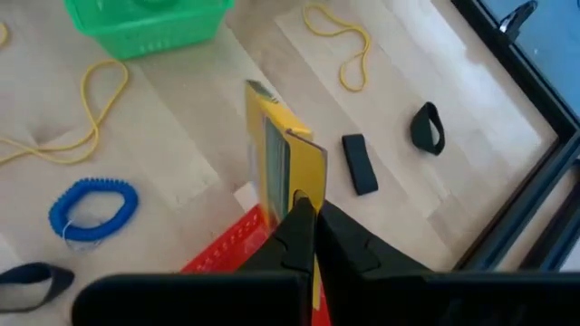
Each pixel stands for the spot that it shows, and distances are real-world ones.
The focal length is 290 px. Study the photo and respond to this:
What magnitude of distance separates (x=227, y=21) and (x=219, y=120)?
0.107 meters

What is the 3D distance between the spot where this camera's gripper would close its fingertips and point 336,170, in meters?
0.178

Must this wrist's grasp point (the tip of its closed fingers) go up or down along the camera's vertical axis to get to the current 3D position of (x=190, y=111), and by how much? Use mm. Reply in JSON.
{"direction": "up", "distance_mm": 62}

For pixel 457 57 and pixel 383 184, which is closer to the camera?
pixel 383 184

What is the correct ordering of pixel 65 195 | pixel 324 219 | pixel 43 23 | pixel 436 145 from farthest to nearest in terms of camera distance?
pixel 436 145 > pixel 43 23 > pixel 65 195 > pixel 324 219

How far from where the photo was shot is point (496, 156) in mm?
342

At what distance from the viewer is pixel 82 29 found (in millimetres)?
194

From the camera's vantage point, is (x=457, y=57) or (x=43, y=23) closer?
(x=43, y=23)

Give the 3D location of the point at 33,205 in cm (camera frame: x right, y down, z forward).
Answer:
(-18.5, 3.2, 21.1)

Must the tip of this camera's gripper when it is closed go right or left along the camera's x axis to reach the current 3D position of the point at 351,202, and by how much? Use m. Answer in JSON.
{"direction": "right", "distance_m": 0.048}

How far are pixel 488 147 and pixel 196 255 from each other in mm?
338

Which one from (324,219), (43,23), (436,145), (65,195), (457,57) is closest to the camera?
(324,219)

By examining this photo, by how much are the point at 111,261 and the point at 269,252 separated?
204 millimetres

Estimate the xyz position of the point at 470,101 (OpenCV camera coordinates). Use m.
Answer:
(0.219, -0.071, 0.353)

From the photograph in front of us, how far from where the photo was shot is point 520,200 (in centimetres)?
31.9

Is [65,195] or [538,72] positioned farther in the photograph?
[538,72]

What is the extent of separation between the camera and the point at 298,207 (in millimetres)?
95

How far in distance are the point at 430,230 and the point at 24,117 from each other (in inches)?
14.40

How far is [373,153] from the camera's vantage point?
29.9 centimetres

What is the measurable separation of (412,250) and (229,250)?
0.176m

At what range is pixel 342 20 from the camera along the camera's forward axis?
33.1 cm

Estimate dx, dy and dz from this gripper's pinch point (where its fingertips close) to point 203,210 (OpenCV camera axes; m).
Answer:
(-0.080, 0.022, 0.133)

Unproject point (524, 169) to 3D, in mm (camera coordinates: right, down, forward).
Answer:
(281, 11, 348)

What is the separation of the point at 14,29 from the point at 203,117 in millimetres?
162

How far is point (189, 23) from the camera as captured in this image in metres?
0.231

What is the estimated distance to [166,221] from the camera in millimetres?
232

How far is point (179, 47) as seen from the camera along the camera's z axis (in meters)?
0.271
